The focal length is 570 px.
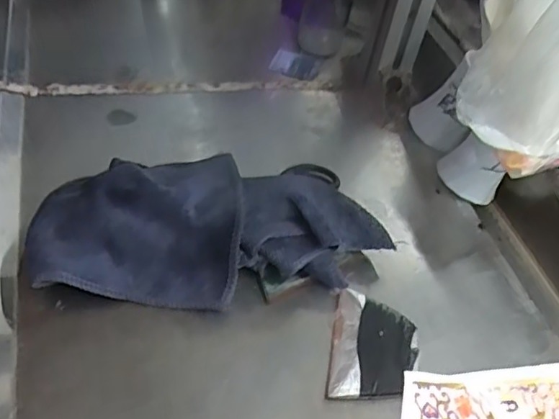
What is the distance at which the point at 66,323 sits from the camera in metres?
0.374

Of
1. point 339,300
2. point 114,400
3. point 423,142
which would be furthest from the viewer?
point 423,142

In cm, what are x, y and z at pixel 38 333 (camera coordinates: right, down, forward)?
(-15.6, 8.0, 36.7)

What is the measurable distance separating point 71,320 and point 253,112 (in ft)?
0.945

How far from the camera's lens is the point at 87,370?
0.351 meters

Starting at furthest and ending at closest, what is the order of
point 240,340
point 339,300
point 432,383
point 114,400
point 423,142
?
point 423,142
point 339,300
point 240,340
point 114,400
point 432,383

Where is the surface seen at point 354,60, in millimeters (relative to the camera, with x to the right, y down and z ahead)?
(85, -168, 638)

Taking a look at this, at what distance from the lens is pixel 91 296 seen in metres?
0.381

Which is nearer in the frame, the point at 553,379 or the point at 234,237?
the point at 553,379

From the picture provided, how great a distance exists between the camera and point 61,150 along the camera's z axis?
544mm

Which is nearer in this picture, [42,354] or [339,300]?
[42,354]

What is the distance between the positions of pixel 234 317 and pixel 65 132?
269mm

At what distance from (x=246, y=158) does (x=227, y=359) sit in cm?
23.9

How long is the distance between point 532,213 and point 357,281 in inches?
8.03

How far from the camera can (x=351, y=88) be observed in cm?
61.6

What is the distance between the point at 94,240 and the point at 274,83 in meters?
0.285

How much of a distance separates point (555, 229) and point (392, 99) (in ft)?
0.673

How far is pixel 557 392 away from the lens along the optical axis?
0.310 meters

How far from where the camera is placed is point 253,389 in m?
0.355

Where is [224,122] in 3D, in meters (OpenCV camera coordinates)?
(-0.054, -0.085, 0.552)

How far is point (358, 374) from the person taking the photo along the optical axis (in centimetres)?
37.0

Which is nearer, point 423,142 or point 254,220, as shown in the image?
point 254,220

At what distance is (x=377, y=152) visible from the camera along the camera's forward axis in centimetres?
56.7
